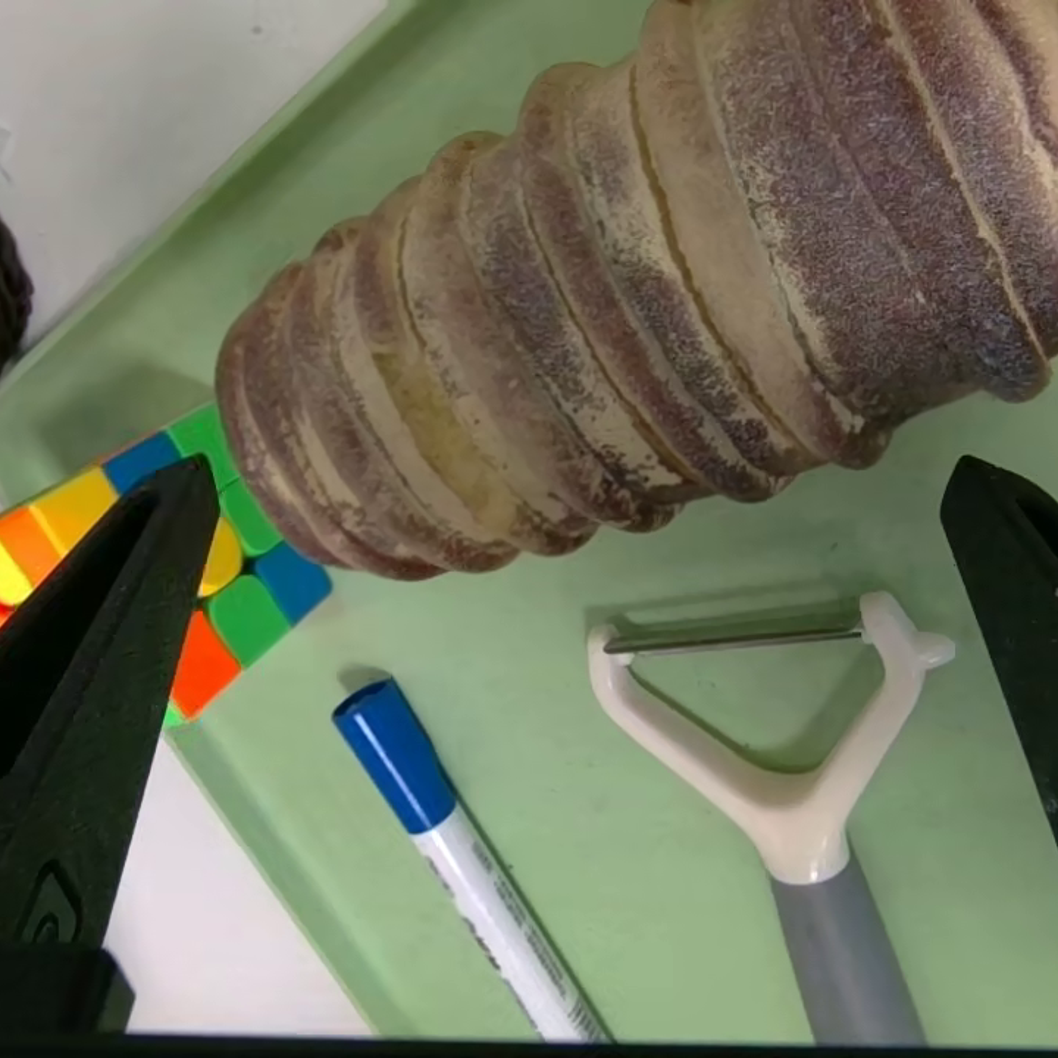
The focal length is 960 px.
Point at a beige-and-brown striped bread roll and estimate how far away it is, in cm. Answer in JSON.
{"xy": [689, 278], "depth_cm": 11.6}
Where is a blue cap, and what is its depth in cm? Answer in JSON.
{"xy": [396, 757], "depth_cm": 24.1}
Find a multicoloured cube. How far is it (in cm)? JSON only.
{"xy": [250, 588], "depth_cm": 21.9}
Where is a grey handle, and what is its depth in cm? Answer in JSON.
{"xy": [853, 961], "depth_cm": 19.4}
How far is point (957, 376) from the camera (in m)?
0.12
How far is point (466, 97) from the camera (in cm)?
16.7
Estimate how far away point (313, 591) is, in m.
0.23
